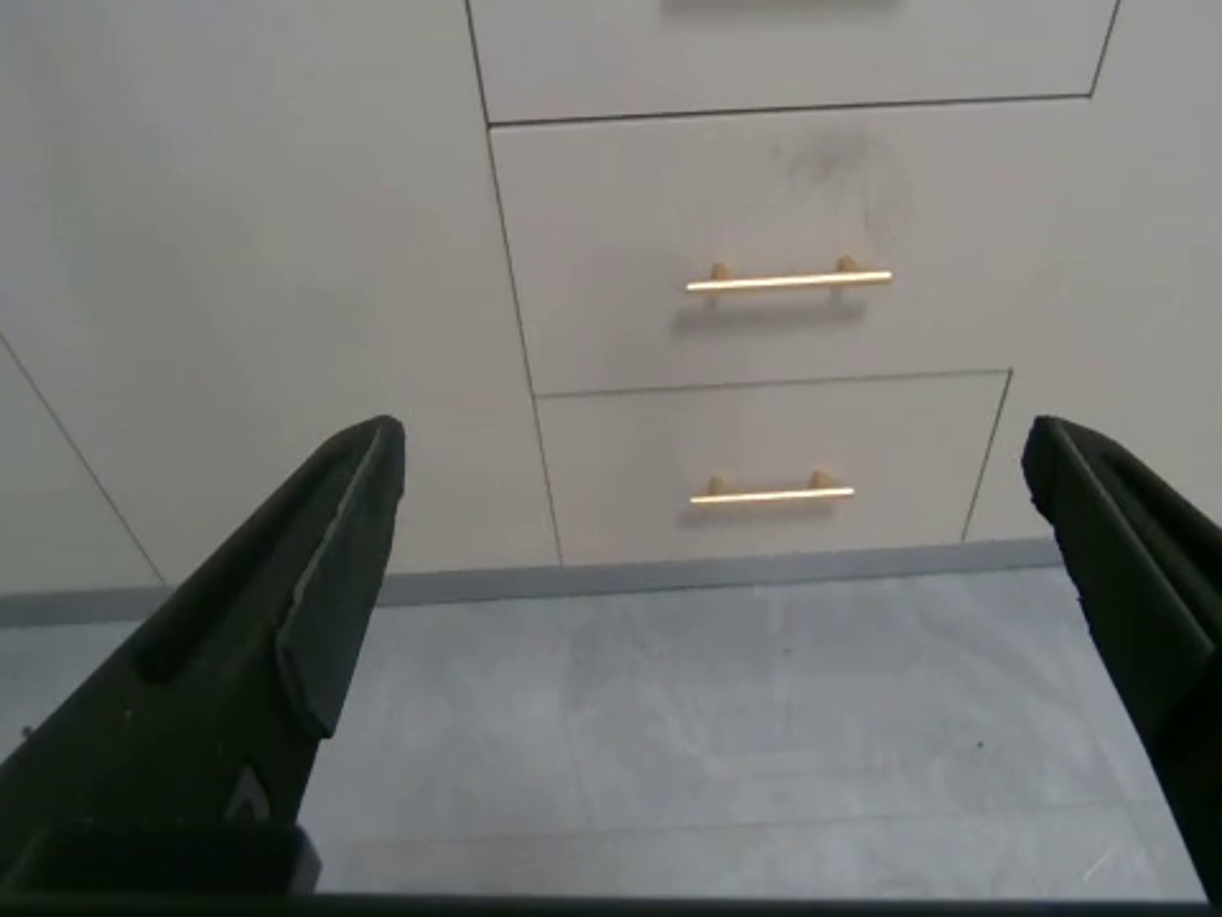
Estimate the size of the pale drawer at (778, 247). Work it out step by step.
Real size ≈ 44.0 cm
Edges: (513, 262), (1095, 230)
Apparent size = √((1095 − 513)² + (262 − 230)²) = 583 px
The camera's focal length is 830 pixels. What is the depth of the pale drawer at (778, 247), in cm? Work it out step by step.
Distance = focal length × real size / apparent size = 830 × 44.0 / 583 = 62.6 cm
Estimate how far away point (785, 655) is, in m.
0.806
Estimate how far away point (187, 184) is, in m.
0.551
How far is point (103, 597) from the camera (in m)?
0.831
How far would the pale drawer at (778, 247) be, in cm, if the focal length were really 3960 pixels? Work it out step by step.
Distance = focal length × real size / apparent size = 3960 × 44.0 / 583 = 298.9 cm
